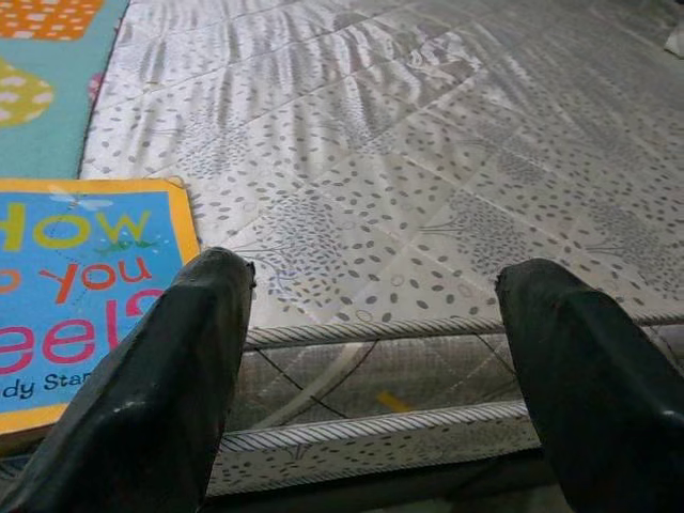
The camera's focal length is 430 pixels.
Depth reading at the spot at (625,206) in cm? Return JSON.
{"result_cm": 43.1}
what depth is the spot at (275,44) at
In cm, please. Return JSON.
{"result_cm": 54.1}
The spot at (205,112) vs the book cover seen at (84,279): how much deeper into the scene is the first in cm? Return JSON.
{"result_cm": 16.1}
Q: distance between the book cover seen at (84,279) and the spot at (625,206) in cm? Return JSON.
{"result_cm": 47.0}
